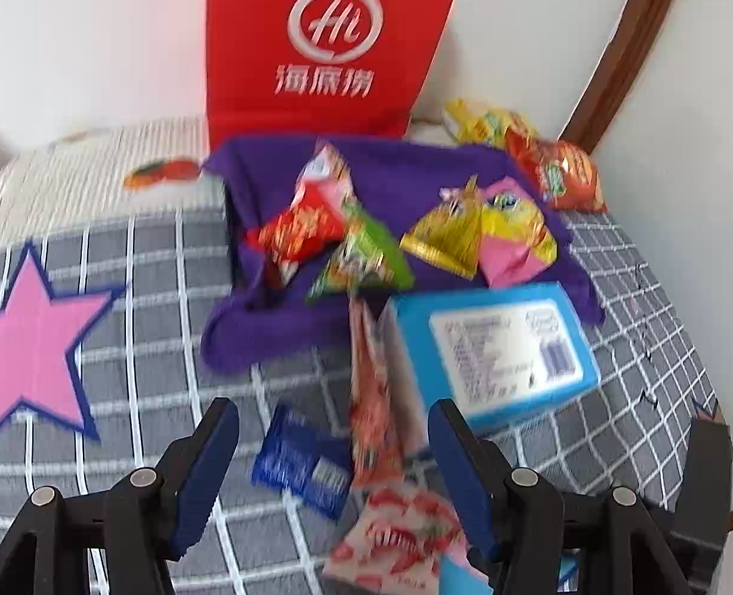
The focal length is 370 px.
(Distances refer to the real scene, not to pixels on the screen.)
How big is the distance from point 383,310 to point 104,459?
200mm

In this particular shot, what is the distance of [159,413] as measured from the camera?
0.632 feet

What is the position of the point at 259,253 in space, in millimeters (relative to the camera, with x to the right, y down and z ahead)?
(-69, -29, 229)

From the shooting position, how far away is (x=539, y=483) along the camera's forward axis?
71 mm

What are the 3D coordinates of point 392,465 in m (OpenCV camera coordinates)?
(0.017, 0.098, 0.199)

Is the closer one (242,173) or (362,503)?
(362,503)

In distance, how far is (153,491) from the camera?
62 millimetres

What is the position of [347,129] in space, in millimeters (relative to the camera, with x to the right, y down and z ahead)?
(-17, -182, 366)

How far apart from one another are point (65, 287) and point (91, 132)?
9.93 inches

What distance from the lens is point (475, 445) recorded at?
3.47 inches

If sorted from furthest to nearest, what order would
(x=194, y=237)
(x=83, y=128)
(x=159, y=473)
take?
(x=83, y=128) > (x=194, y=237) > (x=159, y=473)

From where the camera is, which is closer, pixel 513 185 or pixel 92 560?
pixel 92 560

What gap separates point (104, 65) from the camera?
274 millimetres

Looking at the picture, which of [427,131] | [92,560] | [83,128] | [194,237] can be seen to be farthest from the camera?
[427,131]

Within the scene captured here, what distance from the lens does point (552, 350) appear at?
227 millimetres

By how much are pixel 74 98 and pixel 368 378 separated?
0.453m

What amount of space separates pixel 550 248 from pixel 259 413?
304mm

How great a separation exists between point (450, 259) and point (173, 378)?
23.9 cm

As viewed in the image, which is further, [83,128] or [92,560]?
[83,128]

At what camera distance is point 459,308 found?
0.224 metres

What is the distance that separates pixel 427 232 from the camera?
0.991 feet

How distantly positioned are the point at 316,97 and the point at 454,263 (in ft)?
0.685

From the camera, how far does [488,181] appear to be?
0.403 m
